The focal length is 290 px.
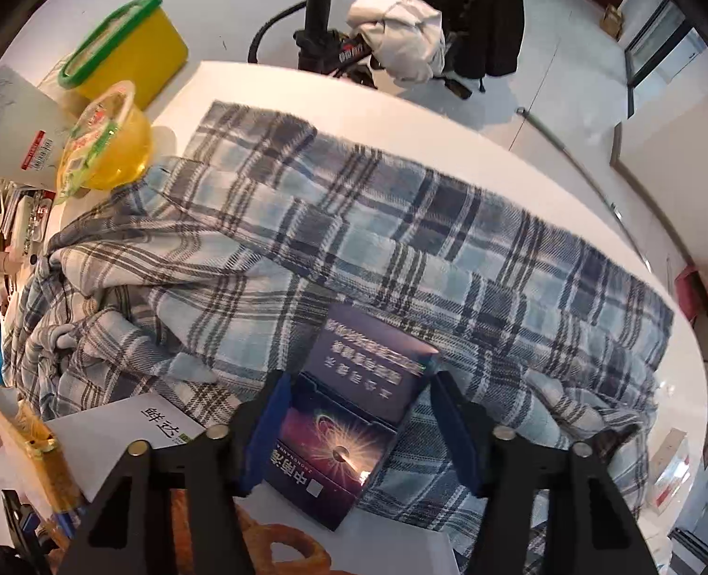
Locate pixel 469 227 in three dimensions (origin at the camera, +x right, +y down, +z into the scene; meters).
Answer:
(0.058, -0.031, 0.136)

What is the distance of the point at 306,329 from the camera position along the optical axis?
5.29 inches

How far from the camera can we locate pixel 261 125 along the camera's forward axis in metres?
0.15

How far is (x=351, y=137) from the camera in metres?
0.15

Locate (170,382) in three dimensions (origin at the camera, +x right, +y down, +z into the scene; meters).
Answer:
(-0.111, 0.056, 0.142)

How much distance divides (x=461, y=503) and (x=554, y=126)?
133.7 cm

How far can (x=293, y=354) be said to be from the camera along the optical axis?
0.13 m

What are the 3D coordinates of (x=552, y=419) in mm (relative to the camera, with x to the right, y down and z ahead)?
(102, 66, 111)

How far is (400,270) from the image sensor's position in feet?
0.45

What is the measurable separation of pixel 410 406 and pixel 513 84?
1.39m

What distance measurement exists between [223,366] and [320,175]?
0.11 meters

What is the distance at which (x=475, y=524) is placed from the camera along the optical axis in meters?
0.12

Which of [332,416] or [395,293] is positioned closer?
[332,416]

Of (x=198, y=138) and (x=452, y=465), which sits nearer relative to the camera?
(x=452, y=465)

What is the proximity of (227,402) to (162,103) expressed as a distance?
0.24 m

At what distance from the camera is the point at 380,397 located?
102 millimetres

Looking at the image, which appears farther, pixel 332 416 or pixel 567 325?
pixel 567 325

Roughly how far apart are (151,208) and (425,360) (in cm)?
18.5

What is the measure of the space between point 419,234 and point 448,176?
3.7cm

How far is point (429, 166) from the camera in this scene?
0.462ft

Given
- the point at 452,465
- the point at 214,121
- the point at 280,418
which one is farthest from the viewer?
the point at 214,121

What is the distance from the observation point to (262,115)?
0.15 metres

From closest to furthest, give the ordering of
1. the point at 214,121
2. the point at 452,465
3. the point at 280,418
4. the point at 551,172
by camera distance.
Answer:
the point at 280,418, the point at 452,465, the point at 214,121, the point at 551,172
